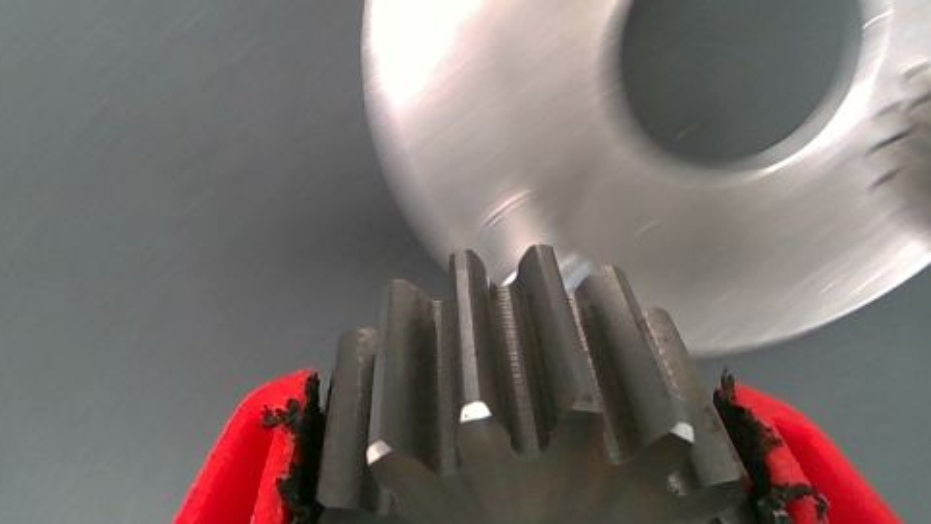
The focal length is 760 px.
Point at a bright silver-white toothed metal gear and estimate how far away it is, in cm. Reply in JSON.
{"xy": [534, 480], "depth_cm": 7.4}
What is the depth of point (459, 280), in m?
0.088
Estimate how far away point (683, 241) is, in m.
0.163
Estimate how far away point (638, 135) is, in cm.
15.6
